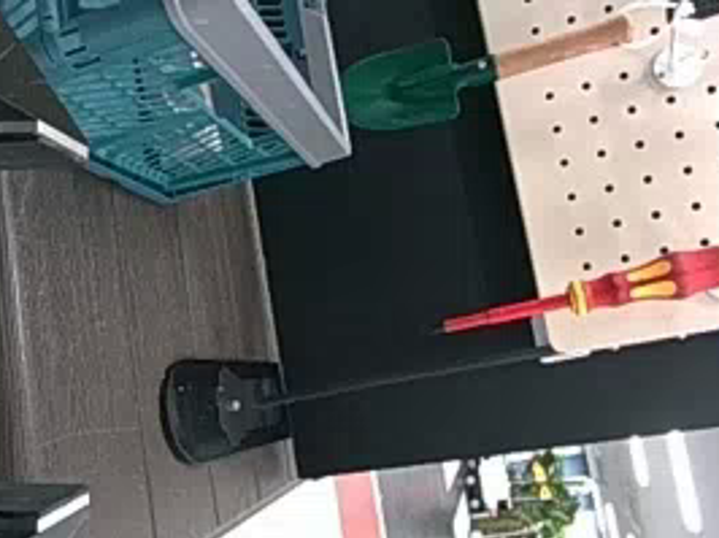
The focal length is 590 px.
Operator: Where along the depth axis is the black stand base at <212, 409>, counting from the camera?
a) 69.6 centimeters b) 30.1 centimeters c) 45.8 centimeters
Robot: c)
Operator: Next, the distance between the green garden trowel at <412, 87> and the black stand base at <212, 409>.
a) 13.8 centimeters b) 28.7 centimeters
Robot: b)
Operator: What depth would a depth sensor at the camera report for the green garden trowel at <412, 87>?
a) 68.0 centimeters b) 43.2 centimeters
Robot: b)
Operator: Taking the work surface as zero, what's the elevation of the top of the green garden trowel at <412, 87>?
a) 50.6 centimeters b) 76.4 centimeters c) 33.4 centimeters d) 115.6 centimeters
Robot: c)
